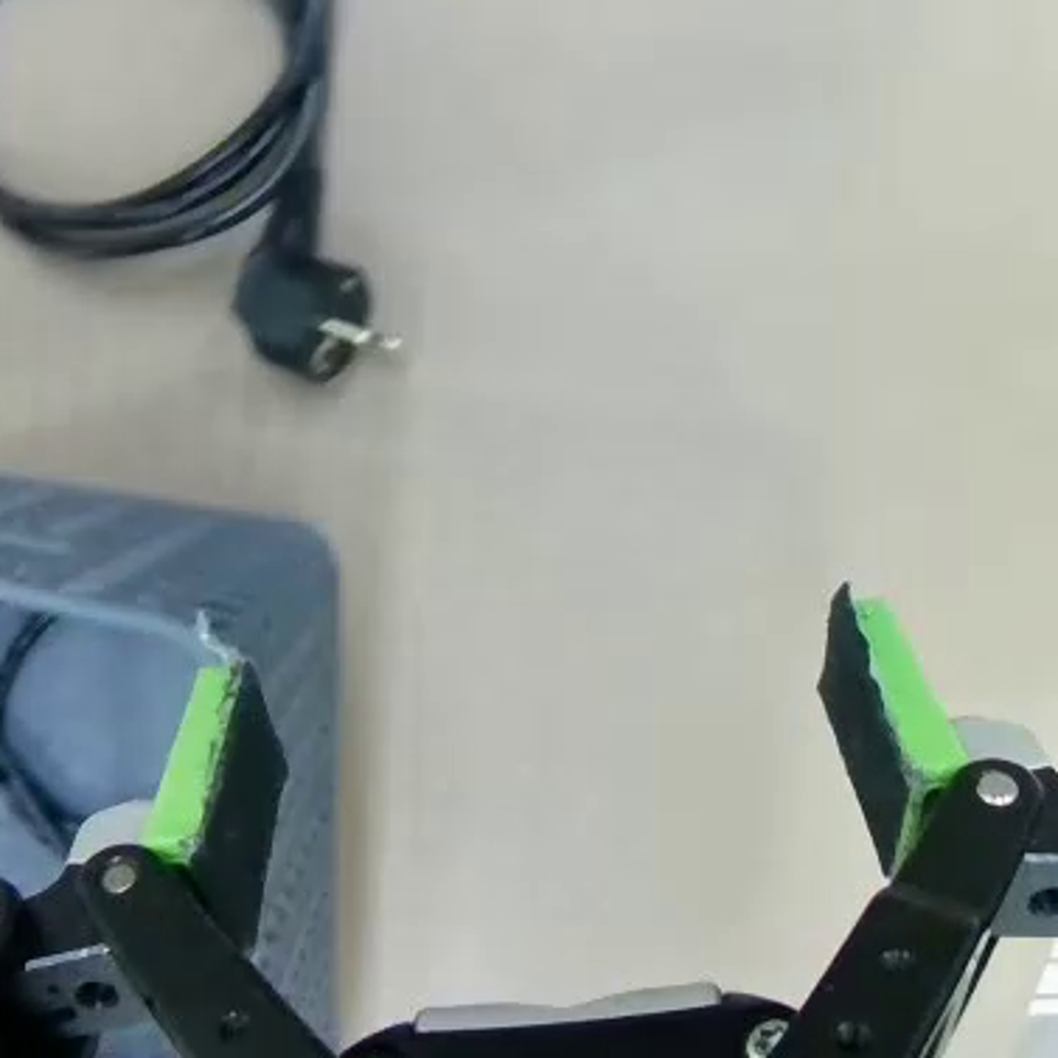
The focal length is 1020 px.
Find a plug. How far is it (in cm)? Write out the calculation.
Position in the image: (298, 304)
Opposite edges: (272, 246), (342, 371)
Size in pixels = √((342 − 272)² + (371 − 246)²) = 143 px
Real size ≈ 4.5 cm
Depth = focal length × real size ÷ size in pixels = 1020 × 4.5 ÷ 143 = 32.1 cm
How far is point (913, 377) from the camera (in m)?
0.324
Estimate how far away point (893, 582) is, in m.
0.333
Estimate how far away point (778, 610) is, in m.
0.336
